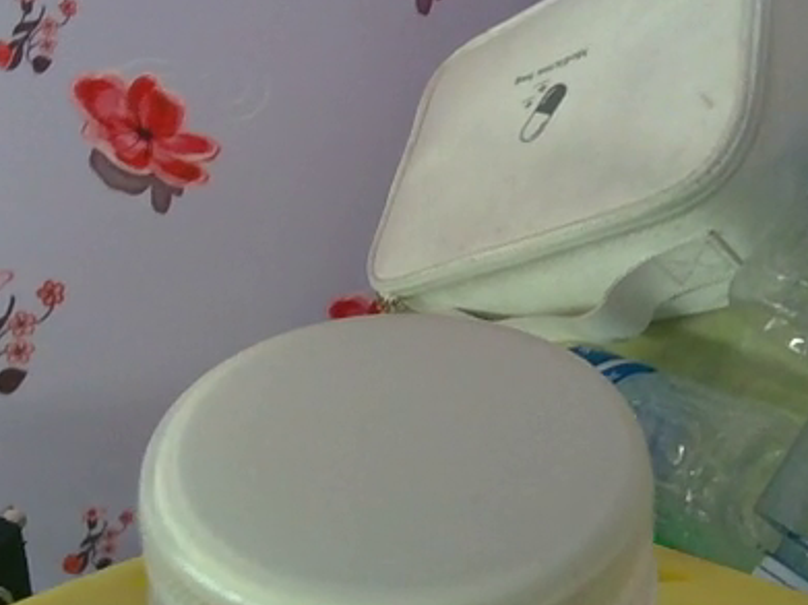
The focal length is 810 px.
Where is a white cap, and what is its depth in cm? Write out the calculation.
Location: (395, 506)
Edges: (143, 533), (649, 533)
Size in pixels = 649 − 143 = 506 px
Physical size ≈ 3.8 cm
Depth = focal length × physical size / size in pixels = 810 × 3.8 / 506 = 6.1 cm
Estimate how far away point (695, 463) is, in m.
0.303
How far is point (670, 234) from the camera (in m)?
0.365
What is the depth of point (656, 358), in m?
0.421
